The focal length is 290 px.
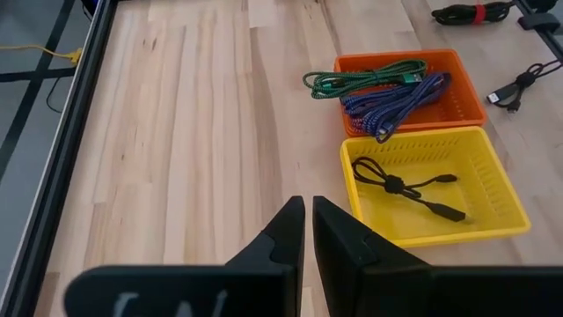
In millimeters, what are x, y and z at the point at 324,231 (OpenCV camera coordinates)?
(12, 21, 84)

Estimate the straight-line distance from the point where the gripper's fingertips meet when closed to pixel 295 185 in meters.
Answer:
0.246

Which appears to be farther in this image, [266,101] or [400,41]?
[400,41]

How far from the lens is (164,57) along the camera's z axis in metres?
0.468

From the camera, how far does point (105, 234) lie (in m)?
0.333

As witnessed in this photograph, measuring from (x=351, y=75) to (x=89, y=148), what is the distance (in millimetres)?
361

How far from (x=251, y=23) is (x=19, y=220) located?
54.83 inches

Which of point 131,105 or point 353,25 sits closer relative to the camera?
point 131,105

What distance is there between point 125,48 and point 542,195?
641 millimetres

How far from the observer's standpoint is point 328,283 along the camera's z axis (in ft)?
0.274

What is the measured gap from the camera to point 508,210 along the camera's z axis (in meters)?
0.270

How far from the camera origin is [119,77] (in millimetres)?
451

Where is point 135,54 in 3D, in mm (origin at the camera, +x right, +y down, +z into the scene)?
(-248, -179, 474)

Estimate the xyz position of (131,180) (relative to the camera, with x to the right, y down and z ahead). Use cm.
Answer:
(-19.6, 2.6, 36.5)

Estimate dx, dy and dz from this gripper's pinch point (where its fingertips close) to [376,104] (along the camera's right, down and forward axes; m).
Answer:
(0.092, -0.081, 0.201)

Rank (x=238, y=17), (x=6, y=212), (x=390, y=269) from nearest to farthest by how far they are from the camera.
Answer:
(x=390, y=269)
(x=238, y=17)
(x=6, y=212)

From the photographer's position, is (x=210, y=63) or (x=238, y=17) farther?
(x=238, y=17)

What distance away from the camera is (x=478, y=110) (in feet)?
1.030

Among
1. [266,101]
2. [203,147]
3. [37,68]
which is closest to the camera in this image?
[203,147]

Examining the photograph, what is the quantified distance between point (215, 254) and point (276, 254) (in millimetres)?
280

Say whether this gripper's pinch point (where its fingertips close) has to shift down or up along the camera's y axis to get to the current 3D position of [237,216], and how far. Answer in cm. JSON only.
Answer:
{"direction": "down", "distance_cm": 4.7}

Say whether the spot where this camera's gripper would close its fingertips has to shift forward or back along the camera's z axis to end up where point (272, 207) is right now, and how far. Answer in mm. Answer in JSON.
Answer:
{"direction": "forward", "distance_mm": 233}

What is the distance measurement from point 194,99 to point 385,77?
0.269m

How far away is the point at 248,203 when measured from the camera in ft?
1.136

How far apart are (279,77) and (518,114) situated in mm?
345

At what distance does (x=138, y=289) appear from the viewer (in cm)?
3.5

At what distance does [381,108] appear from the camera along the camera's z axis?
293 mm
